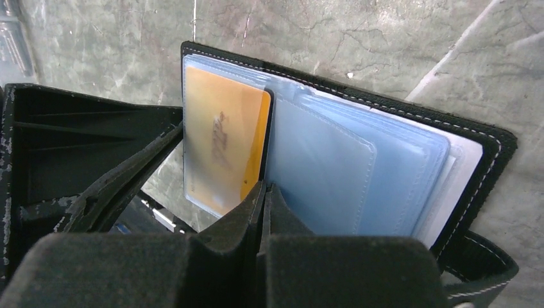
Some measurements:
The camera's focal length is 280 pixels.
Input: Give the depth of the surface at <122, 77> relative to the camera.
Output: 208 millimetres
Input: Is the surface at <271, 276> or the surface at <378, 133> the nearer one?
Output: the surface at <271, 276>
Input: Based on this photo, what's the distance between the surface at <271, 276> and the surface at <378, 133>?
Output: 91 millimetres
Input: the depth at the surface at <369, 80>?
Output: 109 millimetres
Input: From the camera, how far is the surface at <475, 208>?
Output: 101 millimetres
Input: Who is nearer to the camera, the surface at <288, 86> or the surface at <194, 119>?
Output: the surface at <288, 86>
